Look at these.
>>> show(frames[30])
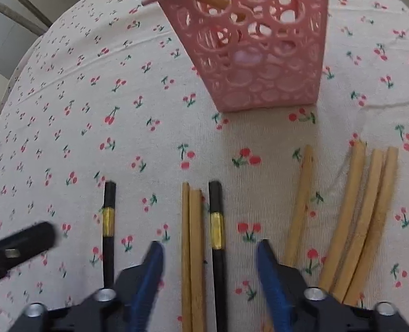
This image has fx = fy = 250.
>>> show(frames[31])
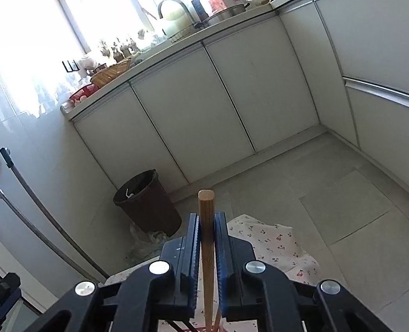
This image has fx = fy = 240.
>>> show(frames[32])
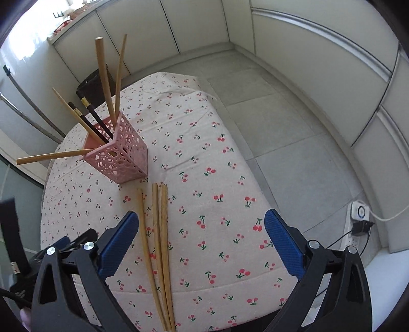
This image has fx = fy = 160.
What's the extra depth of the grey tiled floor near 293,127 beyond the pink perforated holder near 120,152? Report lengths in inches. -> 13.7 inches
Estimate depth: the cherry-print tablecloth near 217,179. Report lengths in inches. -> 9.2 inches
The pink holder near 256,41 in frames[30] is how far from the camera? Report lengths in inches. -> 4.1 inches
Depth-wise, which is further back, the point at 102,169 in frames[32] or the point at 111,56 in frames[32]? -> the point at 111,56 in frames[32]
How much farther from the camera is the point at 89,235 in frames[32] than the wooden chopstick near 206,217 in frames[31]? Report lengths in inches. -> 1.3 inches
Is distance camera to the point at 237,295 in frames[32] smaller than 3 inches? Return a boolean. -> false
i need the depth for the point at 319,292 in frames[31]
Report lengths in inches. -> 2.4 inches
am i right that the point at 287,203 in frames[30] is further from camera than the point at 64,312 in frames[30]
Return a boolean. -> true
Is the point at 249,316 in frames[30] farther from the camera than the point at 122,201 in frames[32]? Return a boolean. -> false
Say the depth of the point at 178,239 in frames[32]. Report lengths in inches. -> 8.0 inches
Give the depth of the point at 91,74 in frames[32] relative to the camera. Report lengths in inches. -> 30.6 inches
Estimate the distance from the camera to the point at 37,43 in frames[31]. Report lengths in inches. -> 40.7 inches
